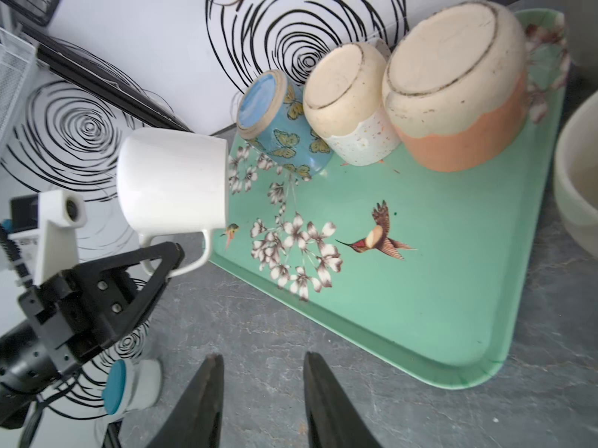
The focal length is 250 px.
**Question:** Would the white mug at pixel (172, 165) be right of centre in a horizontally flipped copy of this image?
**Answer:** yes

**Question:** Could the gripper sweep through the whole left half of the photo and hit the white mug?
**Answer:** yes

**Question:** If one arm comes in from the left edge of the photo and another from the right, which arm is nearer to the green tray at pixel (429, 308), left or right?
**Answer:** right

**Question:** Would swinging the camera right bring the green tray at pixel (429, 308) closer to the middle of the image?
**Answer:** yes

